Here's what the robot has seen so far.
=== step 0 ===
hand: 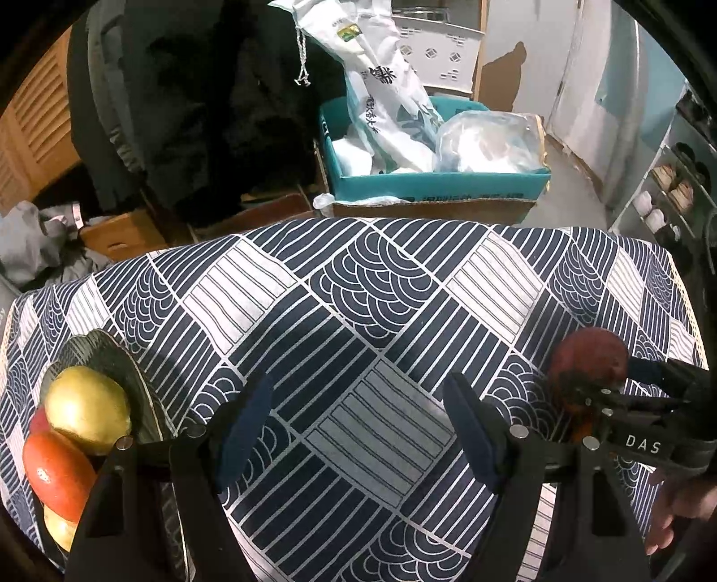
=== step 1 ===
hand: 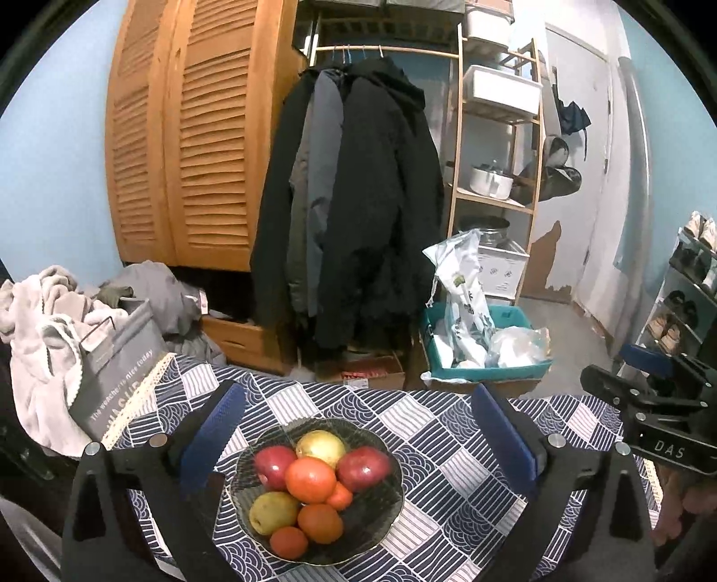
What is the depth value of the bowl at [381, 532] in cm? Maybe 27.6 cm.
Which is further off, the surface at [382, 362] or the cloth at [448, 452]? The surface at [382, 362] is deeper.
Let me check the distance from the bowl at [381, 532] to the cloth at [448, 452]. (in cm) Estimated: 17.3 cm.
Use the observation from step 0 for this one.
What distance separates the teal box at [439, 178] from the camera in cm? Close to 31.2 cm.
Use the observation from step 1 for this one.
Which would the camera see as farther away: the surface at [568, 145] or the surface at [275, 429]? The surface at [568, 145] is the farther one.
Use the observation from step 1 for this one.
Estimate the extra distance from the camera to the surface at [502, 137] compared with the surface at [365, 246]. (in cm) About 26.3 cm further away.
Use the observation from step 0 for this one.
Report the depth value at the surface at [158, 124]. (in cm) About 24.6 cm.
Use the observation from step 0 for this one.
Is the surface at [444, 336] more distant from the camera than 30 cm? No
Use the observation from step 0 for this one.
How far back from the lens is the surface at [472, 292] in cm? About 20.1 cm from the camera.
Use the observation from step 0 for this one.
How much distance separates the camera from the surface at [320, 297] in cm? I'd say 18.6 cm.
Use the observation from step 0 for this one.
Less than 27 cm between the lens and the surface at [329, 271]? Yes
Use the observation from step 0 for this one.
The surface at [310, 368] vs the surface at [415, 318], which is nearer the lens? The surface at [310, 368] is closest.
